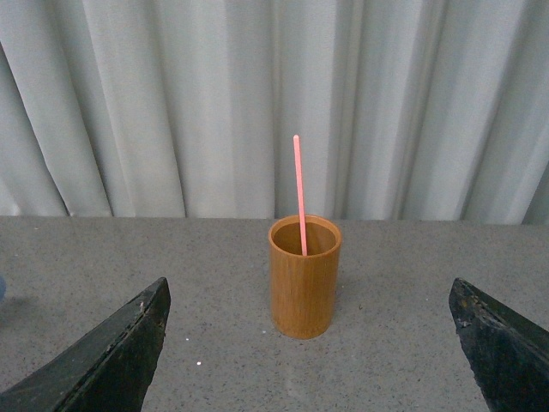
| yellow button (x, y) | not found |
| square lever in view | no |
| holder visible | yes |
